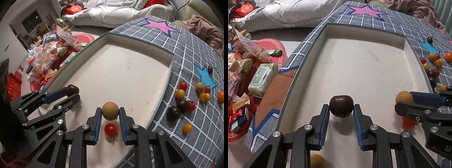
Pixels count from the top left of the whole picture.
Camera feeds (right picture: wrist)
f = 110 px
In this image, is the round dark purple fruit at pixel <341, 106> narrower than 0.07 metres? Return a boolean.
true
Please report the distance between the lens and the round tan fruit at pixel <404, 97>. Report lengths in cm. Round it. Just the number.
12
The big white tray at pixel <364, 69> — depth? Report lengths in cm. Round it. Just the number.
19
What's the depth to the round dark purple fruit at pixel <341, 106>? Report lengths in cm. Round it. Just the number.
11
